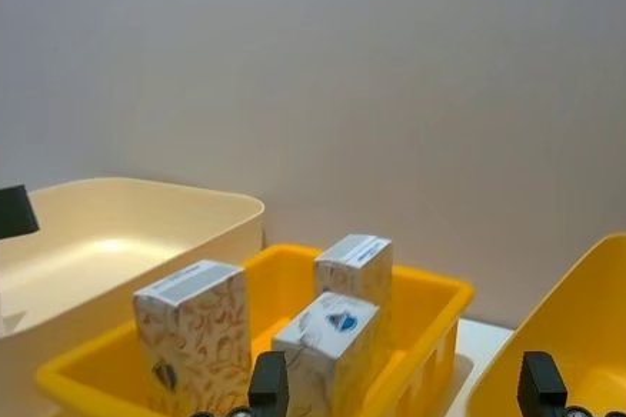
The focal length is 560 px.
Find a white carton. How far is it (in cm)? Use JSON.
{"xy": [192, 314], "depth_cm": 31.6}
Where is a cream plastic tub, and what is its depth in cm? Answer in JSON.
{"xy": [116, 233], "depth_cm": 65.5}
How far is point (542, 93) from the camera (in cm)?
44.1
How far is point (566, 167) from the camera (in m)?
0.452
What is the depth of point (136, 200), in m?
0.641
